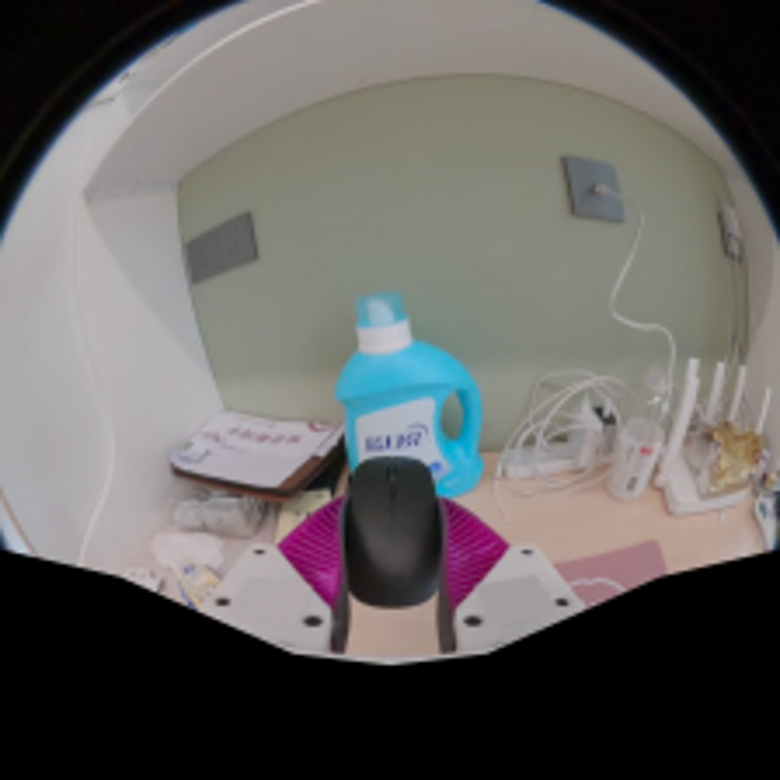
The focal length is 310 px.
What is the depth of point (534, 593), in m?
0.07
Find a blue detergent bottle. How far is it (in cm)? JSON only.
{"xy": [395, 391], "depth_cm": 32.7}
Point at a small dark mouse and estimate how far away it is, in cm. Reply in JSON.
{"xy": [391, 520], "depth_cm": 12.1}
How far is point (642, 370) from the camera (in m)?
0.36
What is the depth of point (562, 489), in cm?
36.8
